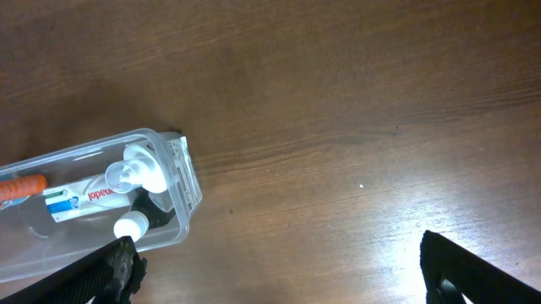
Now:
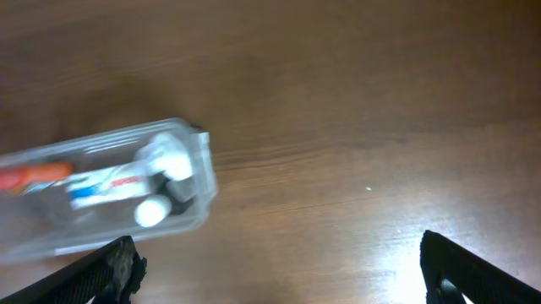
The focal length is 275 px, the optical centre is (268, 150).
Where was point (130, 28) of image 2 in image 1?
[94, 26]
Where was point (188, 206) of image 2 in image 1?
[171, 217]
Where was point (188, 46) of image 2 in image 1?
[158, 43]
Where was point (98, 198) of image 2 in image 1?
[77, 211]
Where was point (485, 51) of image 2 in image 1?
[482, 32]
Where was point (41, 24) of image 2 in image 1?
out of view
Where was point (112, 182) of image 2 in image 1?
[90, 195]
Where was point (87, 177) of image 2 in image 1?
[63, 191]
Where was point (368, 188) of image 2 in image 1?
[360, 186]
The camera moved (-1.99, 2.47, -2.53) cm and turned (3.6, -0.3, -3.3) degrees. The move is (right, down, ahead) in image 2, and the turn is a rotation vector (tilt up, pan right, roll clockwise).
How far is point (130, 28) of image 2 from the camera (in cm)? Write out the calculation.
Match in image 1: (94, 26)
Lens distortion: small
Corrected for the turn = (94, 26) rotated by (-3.6, 0.3, 3.3) degrees = (107, 37)
Disparity in x = 107 − 130 = -23 px
Pixels from centre = 107 − 268 = -161 px
Depth = (focal length × move right − pixels from centre × move ahead) ÷ disparity = (275 × (-1.99) − (-161) × (-2.53)) ÷ (-23) = (-547.25 − 407.33) ÷ (-23) = -954.58 ÷ (-23) = 41.5 cm
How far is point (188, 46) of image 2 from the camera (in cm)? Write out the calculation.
Match in image 1: (158, 43)
Lens distortion: small
Corrected for the turn = (158, 43) rotated by (-3.6, 0.3, 3.3) degrees = (168, 57)
Disparity in x = 168 − 188 = -20 px
Pixels from centre = 168 − 268 = -100 px
Depth = (focal length × move right − pixels from centre × move ahead) ÷ disparity = (275 × (-1.99) − (-100) × (-2.53)) ÷ (-20) = (-547.25 − 253) ÷ (-20) = -800.25 ÷ (-20) = 40.0 cm
